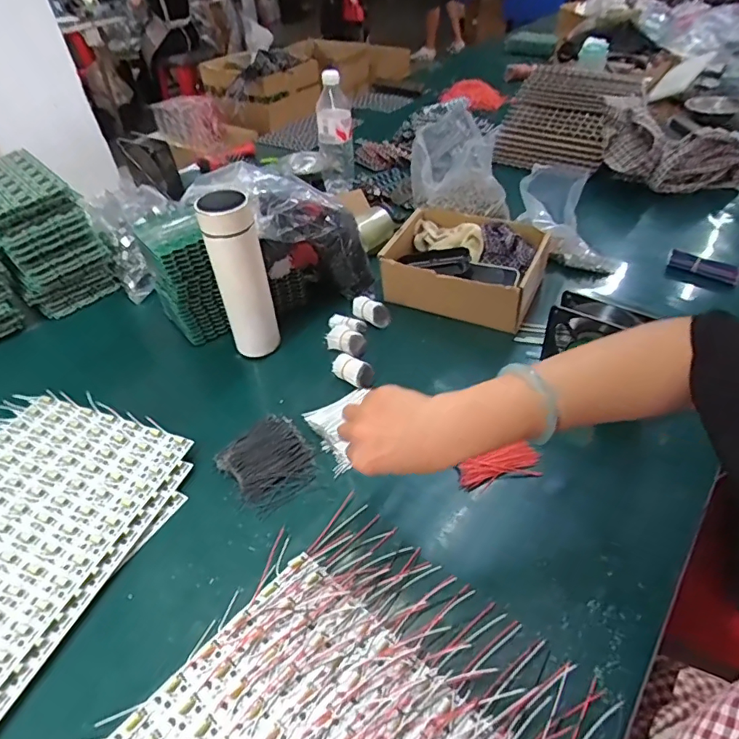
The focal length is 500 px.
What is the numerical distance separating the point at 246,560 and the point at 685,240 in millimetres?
1032

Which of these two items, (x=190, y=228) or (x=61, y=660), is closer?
(x=61, y=660)

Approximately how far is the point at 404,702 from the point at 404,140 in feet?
3.90

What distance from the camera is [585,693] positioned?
0.41m

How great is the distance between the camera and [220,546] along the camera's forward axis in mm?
517

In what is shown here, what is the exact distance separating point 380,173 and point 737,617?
3.332ft

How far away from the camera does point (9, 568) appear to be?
48.6cm

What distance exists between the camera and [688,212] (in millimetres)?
1044

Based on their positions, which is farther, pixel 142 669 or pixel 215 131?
pixel 215 131

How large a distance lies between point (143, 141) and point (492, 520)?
1.00 m

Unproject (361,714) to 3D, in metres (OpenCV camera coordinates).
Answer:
(-0.007, 0.275, 0.399)

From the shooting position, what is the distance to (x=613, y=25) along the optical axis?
1632 millimetres

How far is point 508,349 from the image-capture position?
2.330 ft

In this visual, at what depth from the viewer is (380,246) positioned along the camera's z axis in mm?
910

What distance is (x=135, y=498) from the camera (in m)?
0.54

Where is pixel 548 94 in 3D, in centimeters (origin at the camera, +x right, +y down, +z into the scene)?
(41.3, -63.6, 116.0)

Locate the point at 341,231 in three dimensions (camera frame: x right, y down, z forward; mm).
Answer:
(-40, -196, 714)

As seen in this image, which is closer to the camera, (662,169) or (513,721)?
(513,721)

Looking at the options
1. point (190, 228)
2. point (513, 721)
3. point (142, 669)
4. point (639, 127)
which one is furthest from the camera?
point (639, 127)

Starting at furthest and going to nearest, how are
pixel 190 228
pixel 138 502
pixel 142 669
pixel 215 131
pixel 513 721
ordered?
pixel 215 131, pixel 190 228, pixel 138 502, pixel 142 669, pixel 513 721

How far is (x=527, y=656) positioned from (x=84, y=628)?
15.63 inches

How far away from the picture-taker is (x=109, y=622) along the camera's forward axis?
1.514ft

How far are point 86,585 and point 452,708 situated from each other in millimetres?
352
